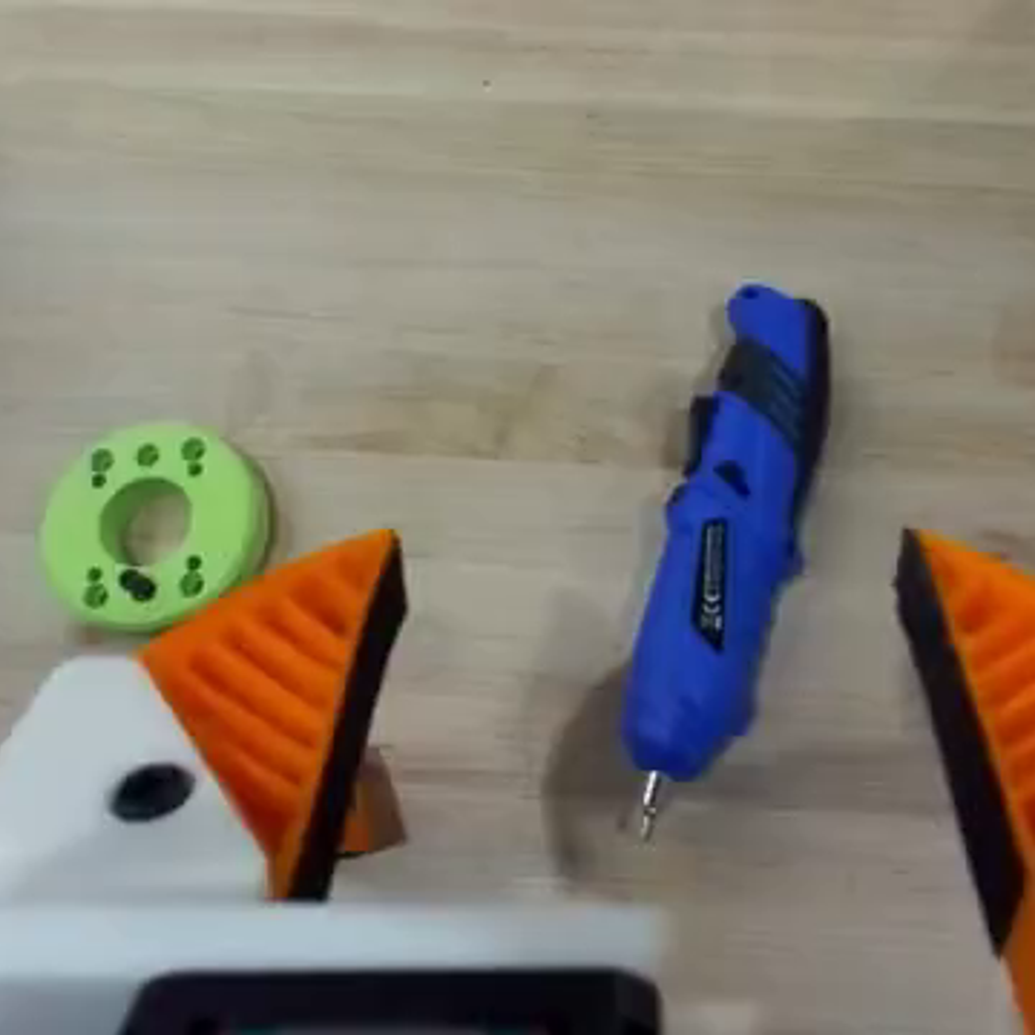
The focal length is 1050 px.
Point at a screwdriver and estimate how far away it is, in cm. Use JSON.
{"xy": [731, 562], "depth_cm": 39.9}
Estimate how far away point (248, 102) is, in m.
0.51
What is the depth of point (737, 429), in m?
0.42
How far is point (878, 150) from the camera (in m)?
0.50
